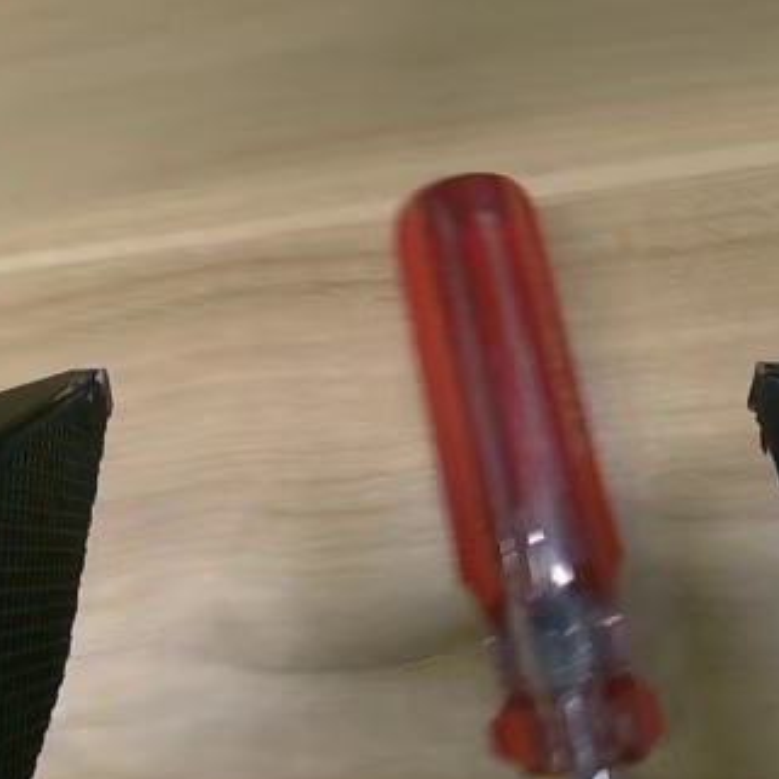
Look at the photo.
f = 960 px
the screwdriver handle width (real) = 2.3 centimeters
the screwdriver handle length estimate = 8.9 centimeters
